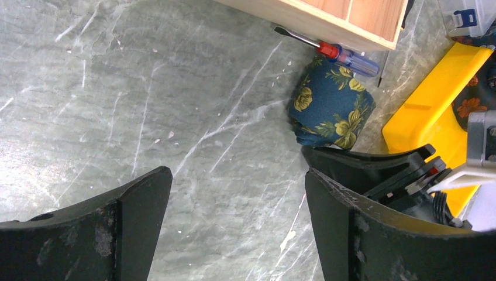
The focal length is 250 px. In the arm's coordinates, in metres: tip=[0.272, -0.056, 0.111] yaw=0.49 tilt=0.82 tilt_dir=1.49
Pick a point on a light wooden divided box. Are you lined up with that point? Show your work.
Light wooden divided box: pixel (336, 26)
Spot straight below the gripper: (186, 138)
Offset right in the image ≈ 0.121 m
Offset up in the image ≈ 0.101 m
Image right, in the arm's axes = (cos(yaw), sin(yaw)) = (cos(0.49), sin(0.49)) = (0.882, 0.471)
Image up, in the arm's axes = (-sin(yaw), cos(yaw)) = (-0.471, 0.882)
Move = offset right * image right + offset up * image up = 0.121 * (0.882, 0.471) + 0.101 * (-0.471, 0.882) = (0.059, 0.146) m
New position = tip + move = (0.272, -0.056) + (0.059, 0.146) = (0.331, 0.090) m
Length of the move = sqrt(0.059^2 + 0.146^2) = 0.157 m
Lined up (within 0.02 m)? 0.157 >= 0.02, so no
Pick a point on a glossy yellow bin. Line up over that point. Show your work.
Glossy yellow bin: pixel (422, 124)
Spot straight below the gripper: (186, 138)
Offset right in the image ≈ 0.290 m
Offset up in the image ≈ 0.003 m
Image right, in the arm's axes = (cos(yaw), sin(yaw)) = (cos(0.49), sin(0.49)) = (0.882, 0.471)
Image up, in the arm's axes = (-sin(yaw), cos(yaw)) = (-0.471, 0.882)
Move = offset right * image right + offset up * image up = 0.290 * (0.882, 0.471) + 0.003 * (-0.471, 0.882) = (0.254, 0.139) m
New position = tip + move = (0.272, -0.056) + (0.254, 0.139) = (0.526, 0.083) m
Length of the move = sqrt(0.254^2 + 0.139^2) = 0.290 m
Lined up already (within 0.02 m)? 0.290 >= 0.02, so no
